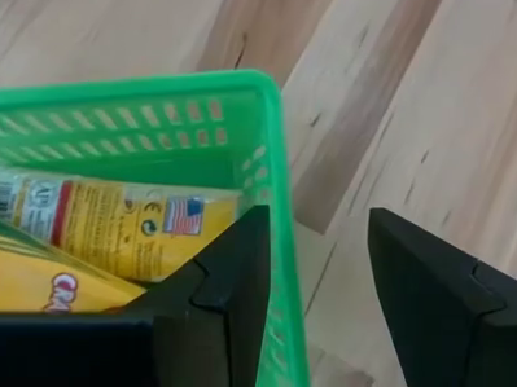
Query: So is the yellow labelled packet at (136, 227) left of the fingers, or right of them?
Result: left
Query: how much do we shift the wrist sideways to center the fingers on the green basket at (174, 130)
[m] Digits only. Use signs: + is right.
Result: -0.047
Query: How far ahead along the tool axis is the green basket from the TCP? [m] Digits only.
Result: 0.046
